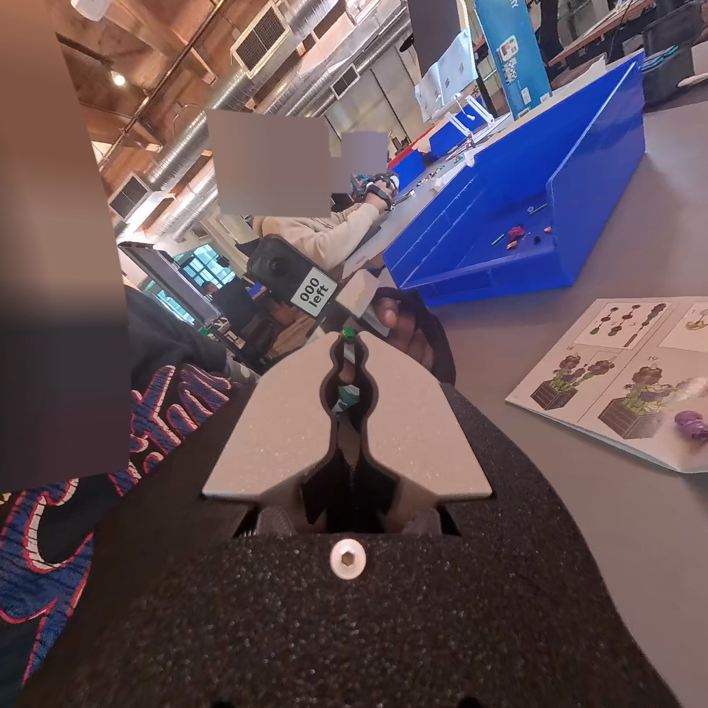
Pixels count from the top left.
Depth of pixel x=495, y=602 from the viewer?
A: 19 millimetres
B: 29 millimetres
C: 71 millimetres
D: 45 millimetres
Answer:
D
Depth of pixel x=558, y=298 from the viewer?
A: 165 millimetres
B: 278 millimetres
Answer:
B
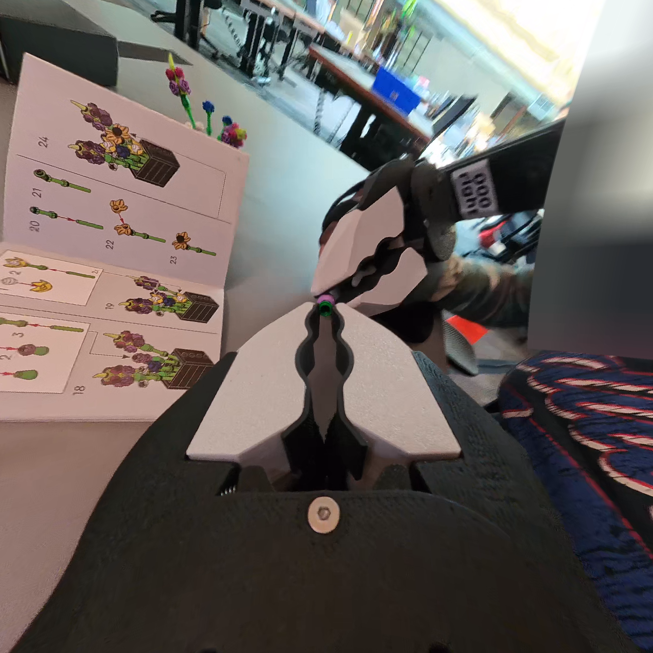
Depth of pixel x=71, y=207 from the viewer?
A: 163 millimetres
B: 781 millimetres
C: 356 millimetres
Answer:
A
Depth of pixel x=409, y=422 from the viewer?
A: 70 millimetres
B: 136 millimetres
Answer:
A
